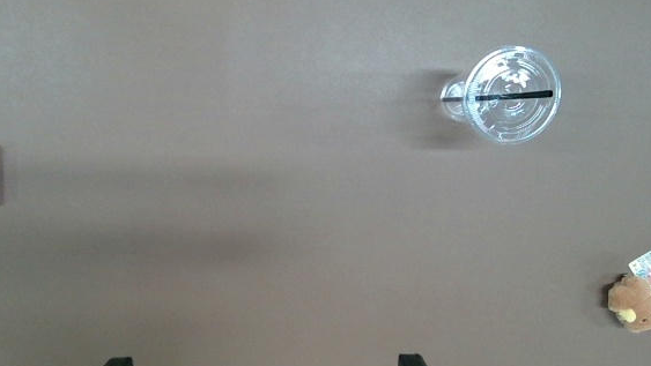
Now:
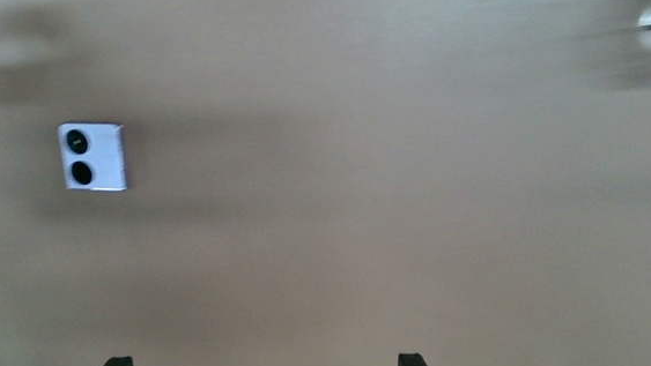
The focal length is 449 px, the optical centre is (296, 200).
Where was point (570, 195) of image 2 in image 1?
[390, 237]
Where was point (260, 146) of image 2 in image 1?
[120, 174]
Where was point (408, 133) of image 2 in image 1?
[249, 172]
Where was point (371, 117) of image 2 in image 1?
[217, 156]
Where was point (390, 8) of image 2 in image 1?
[233, 65]
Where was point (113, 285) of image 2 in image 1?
out of view
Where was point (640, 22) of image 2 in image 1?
[436, 95]
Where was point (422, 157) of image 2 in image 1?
[262, 194]
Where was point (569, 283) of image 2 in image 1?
[394, 317]
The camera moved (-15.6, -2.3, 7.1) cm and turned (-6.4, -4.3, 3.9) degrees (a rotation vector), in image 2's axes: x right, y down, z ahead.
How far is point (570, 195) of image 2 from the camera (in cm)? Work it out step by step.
In image 1: (390, 237)
Lens distortion: small
Corrected for the turn = (390, 237) rotated by (6.4, 4.3, -3.9) degrees = (426, 179)
Parallax in x = 426 - 570 = -144 px
Pixels from centre = 426 - 296 = 130 px
Depth = (focal length · move right - pixels from centre · move ahead) / parallax = (449 · (-15.6) - 130 · 7.1) / (-144) = (-7004.4 - 923) / (-144) = -7927.4 / (-144) = 55.1 cm
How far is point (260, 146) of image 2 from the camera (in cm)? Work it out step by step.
In image 1: (120, 174)
Lens distortion: small
Corrected for the turn = (120, 174) rotated by (6.4, 4.3, -3.9) degrees = (153, 135)
Parallax in x = 153 - 260 = -107 px
Pixels from centre = 153 - 296 = -143 px
Depth = (focal length · move right - pixels from centre · move ahead) / parallax = (449 · (-15.6) - (-143) · 7.1) / (-107) = (-7004.4 - (-1015.3)) / (-107) = -5989.1 / (-107) = 56.0 cm
